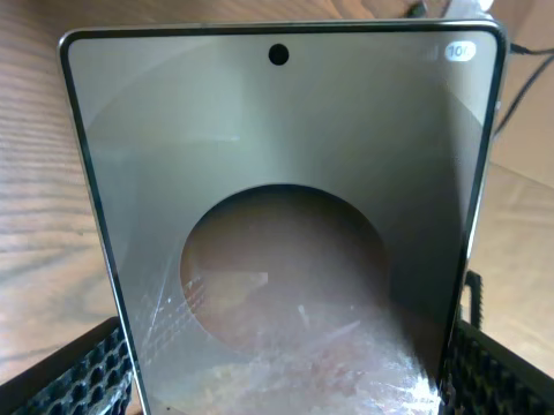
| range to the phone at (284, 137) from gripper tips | 5.4 cm |
